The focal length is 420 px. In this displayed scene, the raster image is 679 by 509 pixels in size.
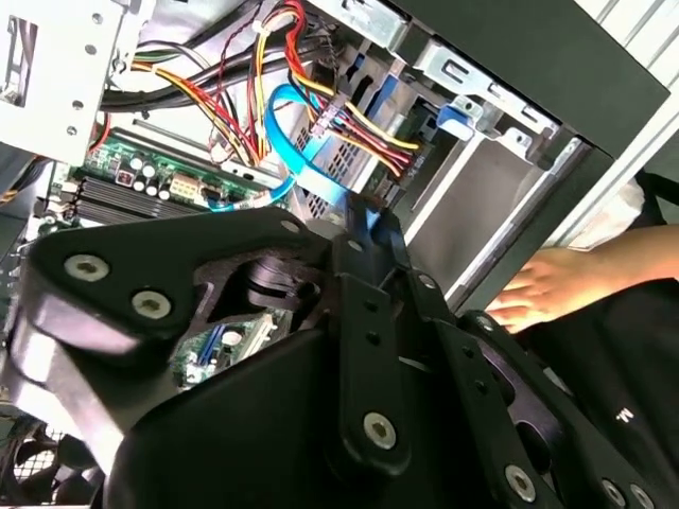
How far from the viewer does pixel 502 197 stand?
255mm

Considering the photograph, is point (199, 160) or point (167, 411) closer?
point (167, 411)

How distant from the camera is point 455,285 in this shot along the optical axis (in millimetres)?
244

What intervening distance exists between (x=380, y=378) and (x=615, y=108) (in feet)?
0.619

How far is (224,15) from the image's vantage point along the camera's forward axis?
279 mm

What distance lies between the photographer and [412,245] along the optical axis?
0.327 m

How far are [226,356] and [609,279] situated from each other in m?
0.436

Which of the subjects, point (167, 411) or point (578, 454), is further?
point (578, 454)

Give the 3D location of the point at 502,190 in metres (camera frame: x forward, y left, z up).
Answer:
(0.256, -0.100, 0.038)

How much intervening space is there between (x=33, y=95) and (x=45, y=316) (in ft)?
0.378

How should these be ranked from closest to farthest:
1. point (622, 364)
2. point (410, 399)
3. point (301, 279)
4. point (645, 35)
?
point (410, 399)
point (301, 279)
point (645, 35)
point (622, 364)

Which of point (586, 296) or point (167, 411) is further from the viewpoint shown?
point (586, 296)

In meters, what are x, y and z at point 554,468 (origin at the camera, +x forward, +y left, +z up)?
(0.089, -0.046, -0.046)

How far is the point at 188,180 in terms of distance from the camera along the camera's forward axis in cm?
31.8

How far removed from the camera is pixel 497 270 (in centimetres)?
23.5

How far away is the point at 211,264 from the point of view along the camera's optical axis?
86 mm

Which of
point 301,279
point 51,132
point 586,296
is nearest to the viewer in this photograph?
point 301,279

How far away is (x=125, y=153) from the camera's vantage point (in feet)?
0.989

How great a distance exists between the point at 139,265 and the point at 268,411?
0.034m

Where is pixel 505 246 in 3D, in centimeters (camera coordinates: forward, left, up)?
(22.9, -9.1, 0.3)

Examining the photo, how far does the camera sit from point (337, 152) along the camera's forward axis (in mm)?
246

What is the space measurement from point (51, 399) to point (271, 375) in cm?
4.0

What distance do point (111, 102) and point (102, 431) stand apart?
0.725ft
